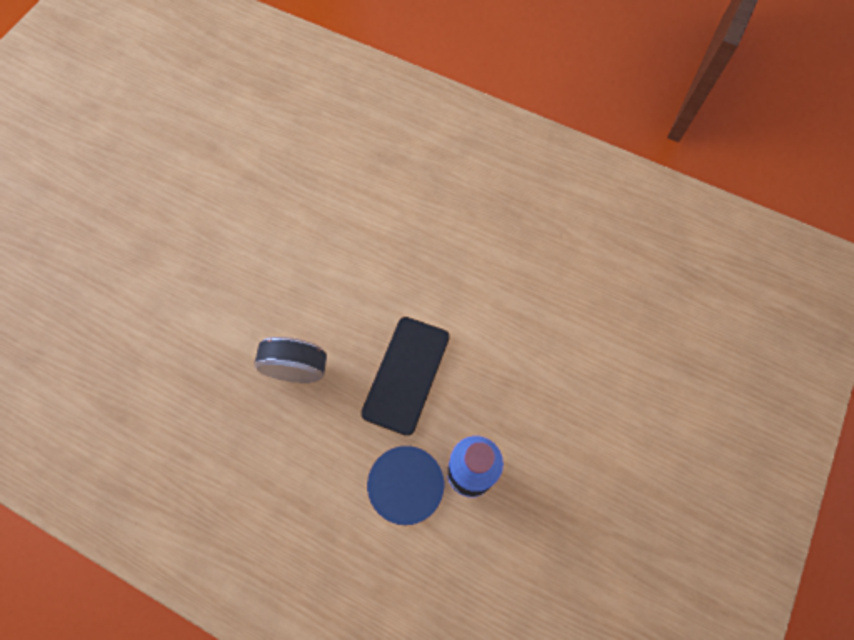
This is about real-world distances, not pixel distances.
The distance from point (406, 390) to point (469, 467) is 180 millimetres.
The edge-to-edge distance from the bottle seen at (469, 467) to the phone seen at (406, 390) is 57 millimetres.
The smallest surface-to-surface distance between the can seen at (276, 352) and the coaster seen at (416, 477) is 120 millimetres.
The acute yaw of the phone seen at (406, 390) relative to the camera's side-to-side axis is 70°.
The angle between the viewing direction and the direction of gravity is 21°.
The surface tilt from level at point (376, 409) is 0°.
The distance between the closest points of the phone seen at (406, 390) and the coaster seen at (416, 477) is 12 millimetres.
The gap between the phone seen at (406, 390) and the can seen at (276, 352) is 61 millimetres.
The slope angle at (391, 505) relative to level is 0°.
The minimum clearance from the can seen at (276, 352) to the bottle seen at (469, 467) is 184 millimetres.
